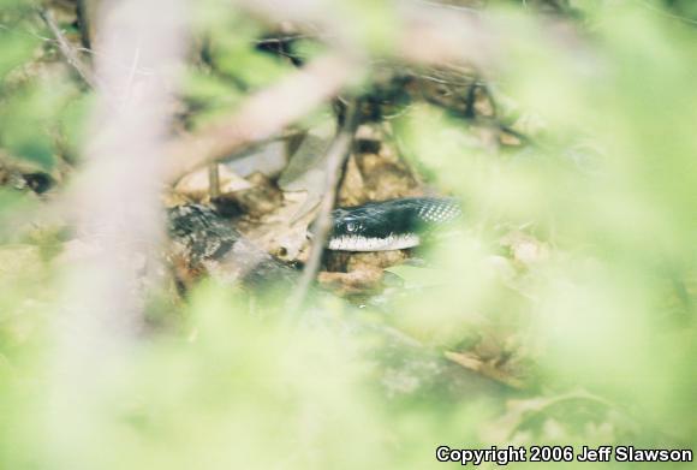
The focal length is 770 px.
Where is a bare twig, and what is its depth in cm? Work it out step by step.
Position in the image: (326, 204)
Edge pixels: (295, 317), (355, 101)
Span in the image = √((355 − 295)² + (317 − 101)²) = 224 px
Real span ≈ 8.0 cm
Depth = focal length × real span ÷ span in the image = 770 × 8.0 ÷ 224 = 27.5 cm
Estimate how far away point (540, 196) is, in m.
0.19
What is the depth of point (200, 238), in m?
0.36
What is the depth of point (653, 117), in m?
0.18
